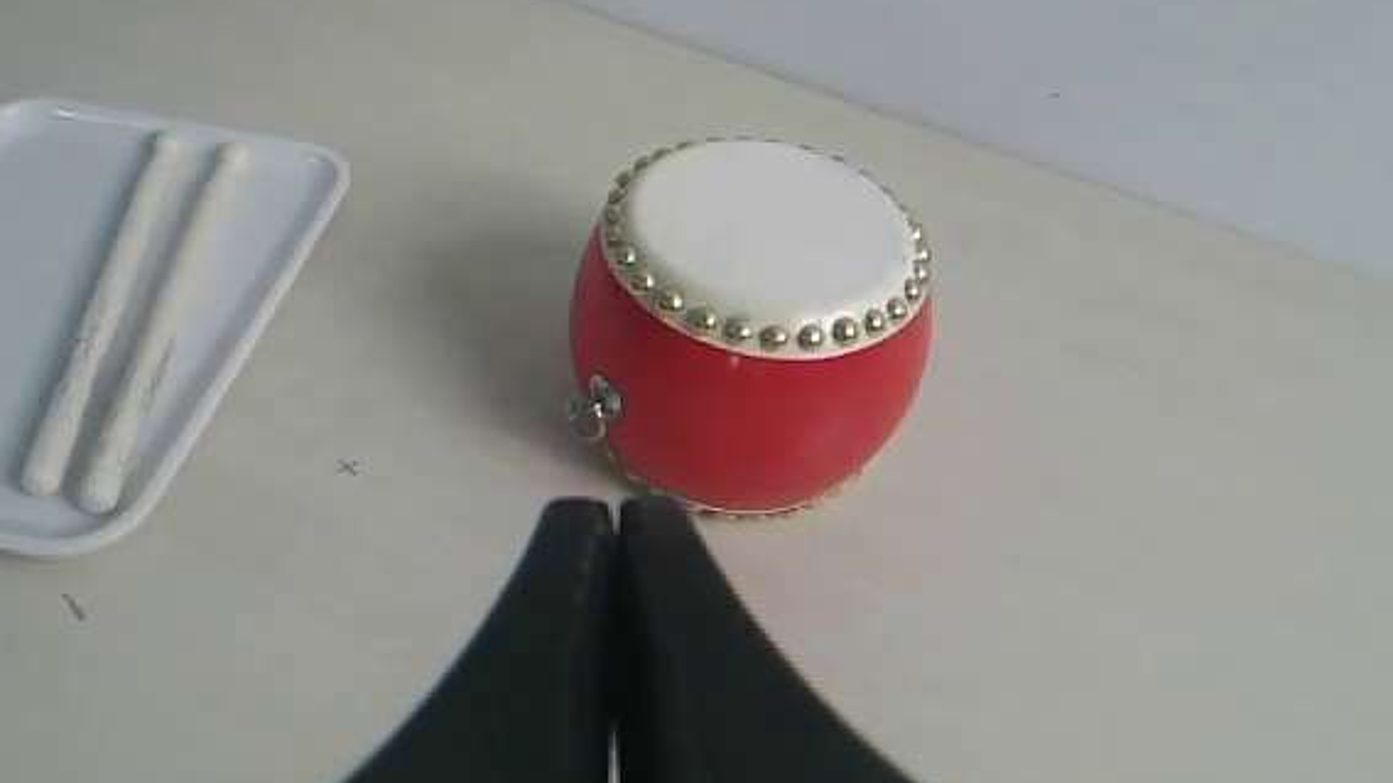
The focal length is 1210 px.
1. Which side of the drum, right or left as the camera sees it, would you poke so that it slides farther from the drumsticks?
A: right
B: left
B
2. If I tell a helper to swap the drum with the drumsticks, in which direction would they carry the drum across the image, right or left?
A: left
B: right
A
